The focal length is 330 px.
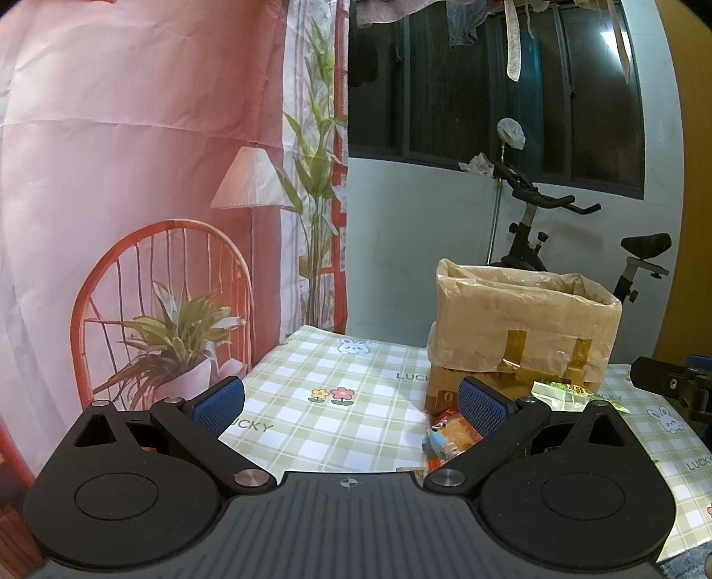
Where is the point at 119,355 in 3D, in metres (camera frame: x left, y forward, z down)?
(0.315, 0.373, 0.073)

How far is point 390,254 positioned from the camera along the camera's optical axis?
60.64 inches

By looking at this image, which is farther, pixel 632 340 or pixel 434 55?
pixel 434 55

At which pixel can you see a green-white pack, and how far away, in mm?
[560,392], 342 mm

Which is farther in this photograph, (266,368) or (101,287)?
(266,368)

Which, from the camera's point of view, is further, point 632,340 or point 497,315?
point 632,340

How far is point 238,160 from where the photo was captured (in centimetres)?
54.5

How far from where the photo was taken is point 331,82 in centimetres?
81.2

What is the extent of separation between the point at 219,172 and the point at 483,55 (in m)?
2.08

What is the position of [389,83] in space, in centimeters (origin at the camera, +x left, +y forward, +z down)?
(-20.9, 146.5, -114.2)

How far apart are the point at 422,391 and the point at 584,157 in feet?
5.44

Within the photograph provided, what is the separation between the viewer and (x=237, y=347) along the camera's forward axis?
2.097 feet

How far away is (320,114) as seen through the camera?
791mm

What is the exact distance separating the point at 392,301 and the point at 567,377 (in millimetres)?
1218

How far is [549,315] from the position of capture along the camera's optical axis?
405 millimetres

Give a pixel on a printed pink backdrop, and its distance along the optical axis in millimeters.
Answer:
(134, 179), 353 millimeters

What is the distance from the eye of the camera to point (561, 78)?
1309mm

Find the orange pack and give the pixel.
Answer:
(453, 434)

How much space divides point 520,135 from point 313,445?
1964mm

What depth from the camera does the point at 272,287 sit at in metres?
0.73
